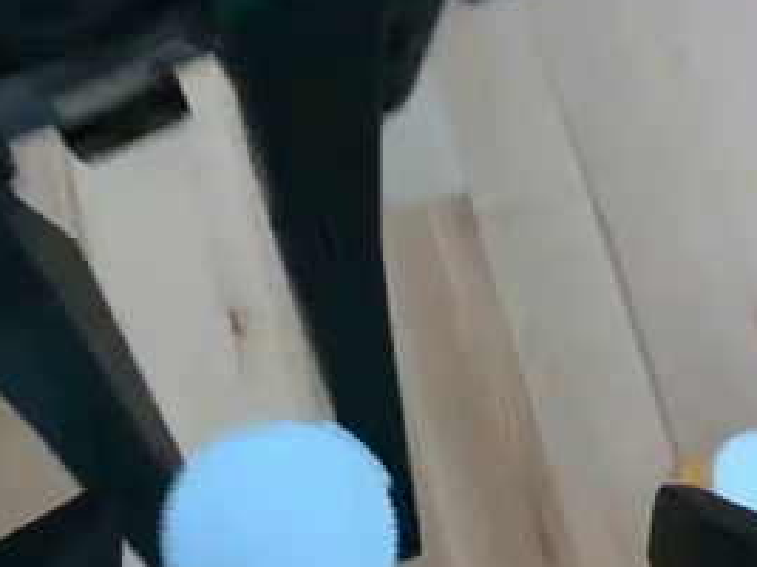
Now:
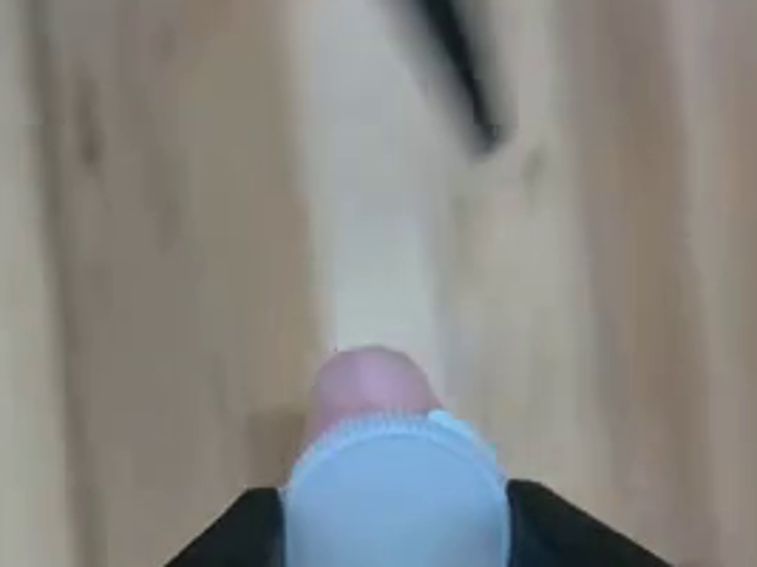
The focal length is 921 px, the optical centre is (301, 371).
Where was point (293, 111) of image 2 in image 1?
hidden
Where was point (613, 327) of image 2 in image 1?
out of view
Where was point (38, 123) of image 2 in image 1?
out of view
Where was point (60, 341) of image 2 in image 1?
out of view
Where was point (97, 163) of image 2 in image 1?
out of view
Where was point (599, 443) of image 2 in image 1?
out of view
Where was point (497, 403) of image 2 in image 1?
out of view
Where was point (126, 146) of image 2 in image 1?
out of view
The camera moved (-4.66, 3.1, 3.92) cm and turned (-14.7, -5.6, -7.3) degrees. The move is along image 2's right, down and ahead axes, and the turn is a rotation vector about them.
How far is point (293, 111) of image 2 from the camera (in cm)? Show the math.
Match in image 1: hidden, so can't triangulate
Depth ≈ 33.0 cm
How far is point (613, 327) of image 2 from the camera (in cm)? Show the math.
Match in image 1: out of view, so can't triangulate
Depth ≈ 30.8 cm
